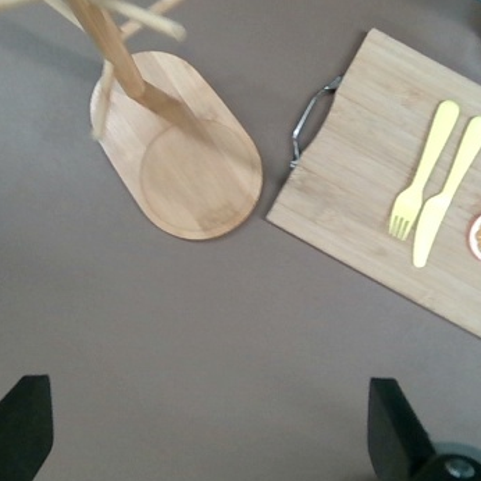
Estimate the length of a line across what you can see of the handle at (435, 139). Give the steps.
Actual size ≈ 9.7 cm
Opposite edges: (416, 185), (452, 102)
Apparent size = √((452 − 416)² + (185 − 102)²) = 90 px
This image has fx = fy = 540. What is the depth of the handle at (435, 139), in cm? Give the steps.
Distance = focal length × actual size ÷ apparent size = 540 × 9.7 ÷ 90 = 58.2 cm
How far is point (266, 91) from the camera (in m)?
0.59
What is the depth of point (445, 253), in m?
0.56
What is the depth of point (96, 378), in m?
0.56
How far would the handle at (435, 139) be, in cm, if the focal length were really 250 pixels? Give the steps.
Distance = focal length × actual size ÷ apparent size = 250 × 9.7 ÷ 90 = 26.9 cm
